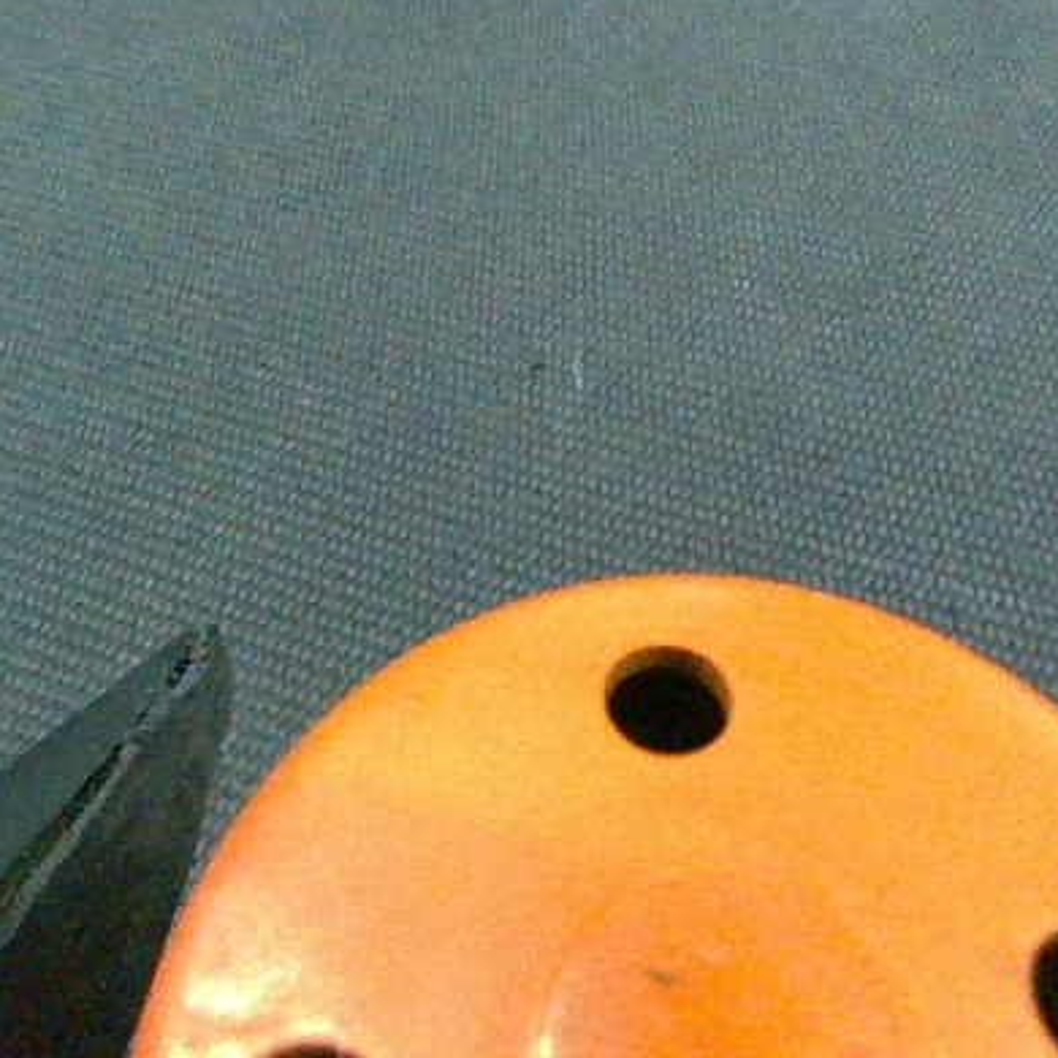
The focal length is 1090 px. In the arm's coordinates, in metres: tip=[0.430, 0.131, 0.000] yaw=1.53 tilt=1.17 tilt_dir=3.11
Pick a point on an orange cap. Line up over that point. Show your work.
Orange cap: pixel (676, 815)
Where the gripper would land: (622, 796)
Gap right in the picture ≈ 0.000 m
Gap up in the picture ≈ -0.023 m
Picture right, in the arm's axes = (cos(yaw), sin(yaw)) = (cos(1.53), sin(1.53)) = (0.041, 0.999)
Picture up, in the arm's axes = (-sin(yaw), cos(yaw)) = (-0.999, 0.041)
Move = gap right · picture right + gap up · picture up = 0.000 · (0.041, 0.999) + (-0.023) · (-0.999, 0.041) = (0.023, -0.001) m
New position = tip + move = (0.430, 0.131) + (0.023, -0.001) = (0.453, 0.130) m
Length of the move = √(0.023² + (-0.001)²) = 0.023 m
Lined up before the move (within 0.02 m)? 0.023 ≥ 0.02, so no
